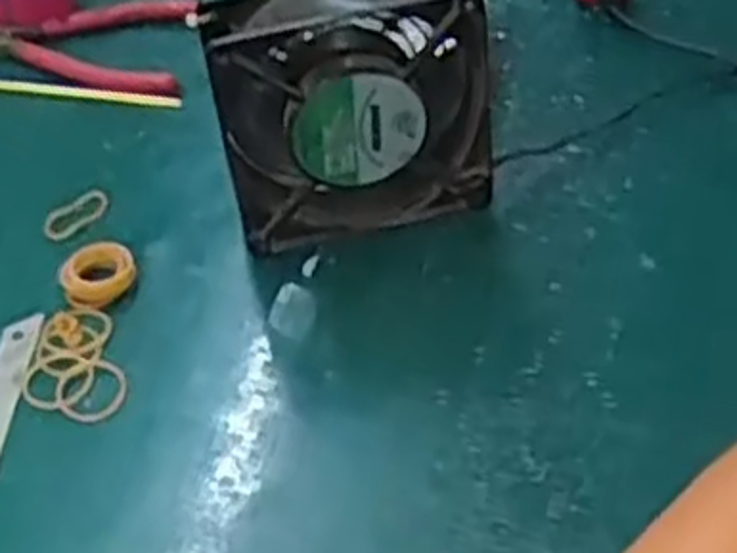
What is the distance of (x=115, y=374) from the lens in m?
0.534

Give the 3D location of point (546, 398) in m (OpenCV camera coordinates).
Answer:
(0.072, 0.050, 0.500)

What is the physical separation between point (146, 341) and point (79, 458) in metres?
0.067

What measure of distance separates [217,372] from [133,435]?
0.150 feet

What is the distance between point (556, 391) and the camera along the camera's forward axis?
19.80 inches

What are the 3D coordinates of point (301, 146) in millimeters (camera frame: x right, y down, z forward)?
(-30, -58, 547)

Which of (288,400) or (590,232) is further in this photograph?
(590,232)

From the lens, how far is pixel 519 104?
64.0cm

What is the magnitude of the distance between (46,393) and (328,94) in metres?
0.178

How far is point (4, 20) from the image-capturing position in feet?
2.409

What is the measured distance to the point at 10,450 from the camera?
511mm

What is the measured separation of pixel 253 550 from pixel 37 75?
0.346 metres

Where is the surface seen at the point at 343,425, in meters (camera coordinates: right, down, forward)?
(-0.010, 0.062, 0.511)

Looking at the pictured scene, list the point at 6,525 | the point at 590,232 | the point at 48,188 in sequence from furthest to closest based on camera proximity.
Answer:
the point at 48,188 → the point at 590,232 → the point at 6,525

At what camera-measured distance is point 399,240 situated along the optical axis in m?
0.579

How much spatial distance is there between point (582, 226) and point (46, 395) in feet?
0.832

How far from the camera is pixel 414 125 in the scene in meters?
0.550

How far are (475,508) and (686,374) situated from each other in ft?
0.383

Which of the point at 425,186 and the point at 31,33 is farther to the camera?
the point at 31,33

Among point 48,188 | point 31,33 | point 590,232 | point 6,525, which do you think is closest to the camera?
point 6,525

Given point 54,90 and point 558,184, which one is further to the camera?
point 54,90

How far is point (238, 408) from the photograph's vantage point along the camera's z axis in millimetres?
513

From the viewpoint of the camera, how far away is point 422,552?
1.500ft
